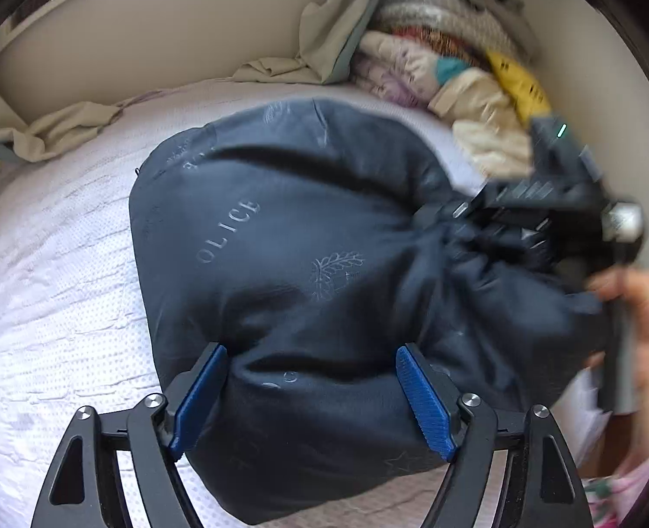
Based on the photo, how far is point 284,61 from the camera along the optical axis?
69.3cm

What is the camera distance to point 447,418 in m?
0.064

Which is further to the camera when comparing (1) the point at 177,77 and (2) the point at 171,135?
(1) the point at 177,77

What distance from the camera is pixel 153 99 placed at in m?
0.583

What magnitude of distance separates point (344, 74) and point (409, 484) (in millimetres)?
879

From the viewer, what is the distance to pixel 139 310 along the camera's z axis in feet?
0.684

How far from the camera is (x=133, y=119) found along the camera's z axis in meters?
0.497

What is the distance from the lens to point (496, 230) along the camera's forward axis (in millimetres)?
140

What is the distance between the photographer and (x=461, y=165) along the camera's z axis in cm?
44.4

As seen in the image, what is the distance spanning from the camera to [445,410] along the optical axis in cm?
6.7

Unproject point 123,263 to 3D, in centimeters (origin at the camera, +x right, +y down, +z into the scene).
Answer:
(-22.5, -0.3, 23.7)

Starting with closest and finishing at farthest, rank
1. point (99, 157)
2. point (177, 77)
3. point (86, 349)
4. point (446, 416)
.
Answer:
point (446, 416), point (86, 349), point (99, 157), point (177, 77)

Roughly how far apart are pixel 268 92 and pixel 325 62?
18.3 cm

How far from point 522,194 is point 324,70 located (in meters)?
0.702

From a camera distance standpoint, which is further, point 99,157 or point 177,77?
point 177,77

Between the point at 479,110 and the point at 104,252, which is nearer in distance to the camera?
the point at 104,252

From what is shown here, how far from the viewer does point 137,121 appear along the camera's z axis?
486 mm

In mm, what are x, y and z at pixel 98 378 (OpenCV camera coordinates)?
(-205, 102, 159)

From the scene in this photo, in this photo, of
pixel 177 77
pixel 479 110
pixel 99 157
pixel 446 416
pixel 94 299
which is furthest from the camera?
pixel 177 77

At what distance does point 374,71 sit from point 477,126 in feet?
0.993

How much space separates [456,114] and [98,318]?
2.392 ft

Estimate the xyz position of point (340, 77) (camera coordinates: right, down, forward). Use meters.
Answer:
(0.054, -0.551, 0.643)

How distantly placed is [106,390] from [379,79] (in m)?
0.791
